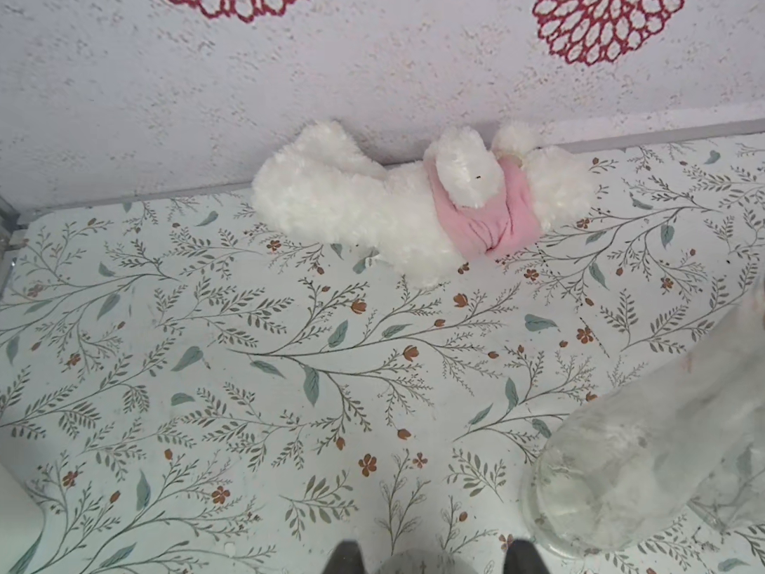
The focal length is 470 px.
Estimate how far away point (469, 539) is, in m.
0.376
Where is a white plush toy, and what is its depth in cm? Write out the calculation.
Pixel: (466, 204)
Edge pixels: (252, 202), (589, 206)
Span in the image = sqrt((589 - 252)^2 + (206 - 202)^2) = 337 px
True span ≈ 30.2 cm
Depth = focal length * true span / span in the image = 470 * 30.2 / 337 = 42.1 cm
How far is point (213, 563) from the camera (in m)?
0.375
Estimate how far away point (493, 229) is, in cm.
42.3
